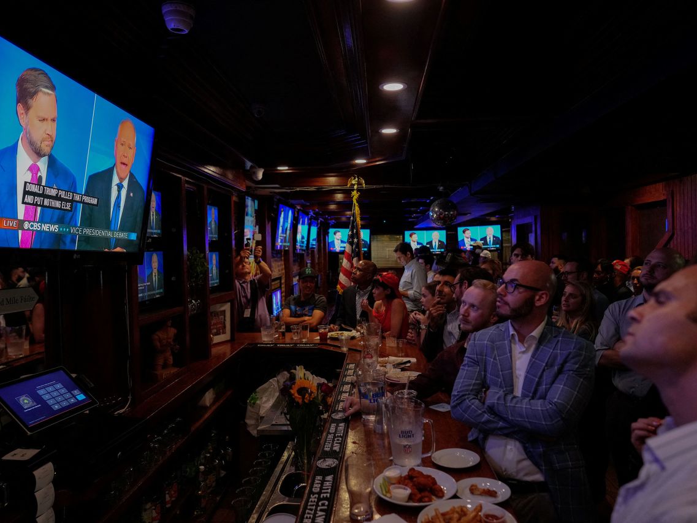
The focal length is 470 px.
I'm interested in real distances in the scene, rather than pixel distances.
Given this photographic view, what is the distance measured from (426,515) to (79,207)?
6.43ft

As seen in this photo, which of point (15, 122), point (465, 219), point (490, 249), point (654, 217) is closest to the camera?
point (15, 122)

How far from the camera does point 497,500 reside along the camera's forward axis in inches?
65.2

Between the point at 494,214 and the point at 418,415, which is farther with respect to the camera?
the point at 494,214

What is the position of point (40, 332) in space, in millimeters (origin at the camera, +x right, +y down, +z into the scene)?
(-2417, 555, 3623)

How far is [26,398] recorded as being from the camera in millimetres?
1947

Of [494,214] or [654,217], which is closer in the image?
[654,217]

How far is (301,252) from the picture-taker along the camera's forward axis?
11.3 m

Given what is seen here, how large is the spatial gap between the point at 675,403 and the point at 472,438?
1.35 m

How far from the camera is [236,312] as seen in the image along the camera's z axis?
17.9ft

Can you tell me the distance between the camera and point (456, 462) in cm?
199

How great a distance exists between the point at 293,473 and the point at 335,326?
2.68 metres

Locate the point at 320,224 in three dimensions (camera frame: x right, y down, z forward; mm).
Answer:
(-901, -1215, 15323)

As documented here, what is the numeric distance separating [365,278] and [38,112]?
154 inches

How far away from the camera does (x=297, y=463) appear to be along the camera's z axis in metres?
2.73

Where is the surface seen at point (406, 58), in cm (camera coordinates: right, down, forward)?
(39, -138, 322)

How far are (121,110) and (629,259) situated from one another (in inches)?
235

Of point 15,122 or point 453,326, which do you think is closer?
point 15,122

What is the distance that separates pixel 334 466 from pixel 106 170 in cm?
183

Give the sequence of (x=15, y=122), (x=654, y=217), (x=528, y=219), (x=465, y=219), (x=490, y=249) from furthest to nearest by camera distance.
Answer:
1. (x=465, y=219)
2. (x=490, y=249)
3. (x=528, y=219)
4. (x=654, y=217)
5. (x=15, y=122)

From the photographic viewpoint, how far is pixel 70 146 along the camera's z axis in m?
2.04

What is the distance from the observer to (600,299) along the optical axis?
189 inches

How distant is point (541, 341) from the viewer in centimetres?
223
